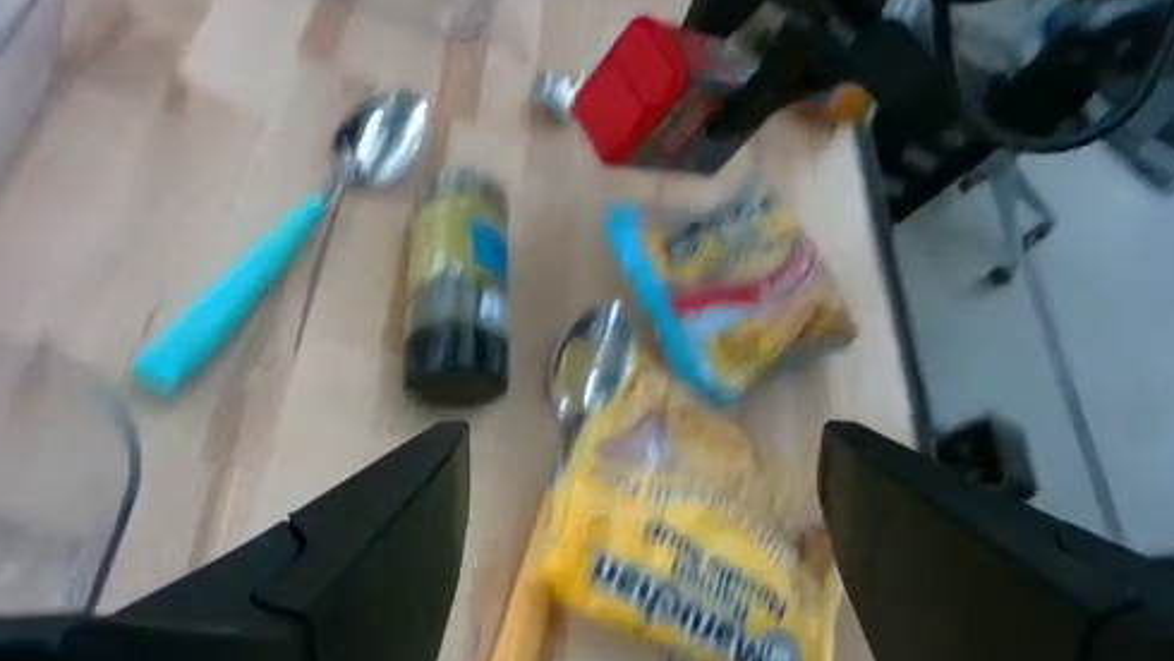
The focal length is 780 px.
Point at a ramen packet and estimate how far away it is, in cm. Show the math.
Location: (684, 549)
Edges: (568, 461), (833, 611)
Apparent size = √((833 - 568)² + (611 - 461)²) = 305 px
True size ≈ 13.3 cm
Depth = focal length · true size / apparent size = 780 · 13.3 / 305 = 34.0 cm
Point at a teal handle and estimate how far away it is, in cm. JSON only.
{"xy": [188, 343], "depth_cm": 28.9}
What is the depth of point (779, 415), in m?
0.432
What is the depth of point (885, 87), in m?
0.313
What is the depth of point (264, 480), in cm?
29.0
